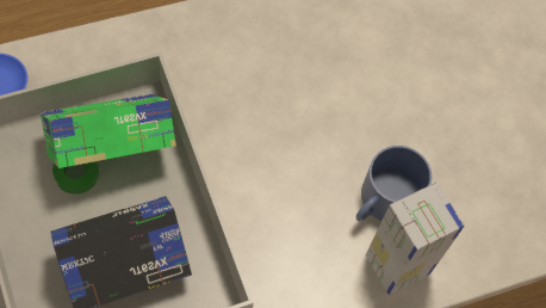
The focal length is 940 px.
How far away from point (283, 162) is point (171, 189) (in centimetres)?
17.1

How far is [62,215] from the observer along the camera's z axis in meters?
1.346

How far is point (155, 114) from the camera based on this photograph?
51.31 inches

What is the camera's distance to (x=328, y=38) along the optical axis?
1509mm

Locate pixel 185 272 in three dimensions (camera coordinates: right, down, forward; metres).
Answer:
(-0.118, 0.160, 1.271)

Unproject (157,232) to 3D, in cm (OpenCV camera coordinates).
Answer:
(-15.1, 10.3, 124.4)

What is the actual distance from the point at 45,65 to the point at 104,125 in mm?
230

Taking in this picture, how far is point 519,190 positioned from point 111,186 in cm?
60.8

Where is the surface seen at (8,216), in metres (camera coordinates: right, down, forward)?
(-0.372, 0.088, 1.340)

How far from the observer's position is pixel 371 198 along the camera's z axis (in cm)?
132.2

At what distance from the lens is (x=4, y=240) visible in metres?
1.324

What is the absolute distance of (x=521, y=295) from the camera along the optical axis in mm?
2236

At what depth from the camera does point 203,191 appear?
4.444 feet

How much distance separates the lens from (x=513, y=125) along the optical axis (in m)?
1.466

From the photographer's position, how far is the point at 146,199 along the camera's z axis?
1.365 m
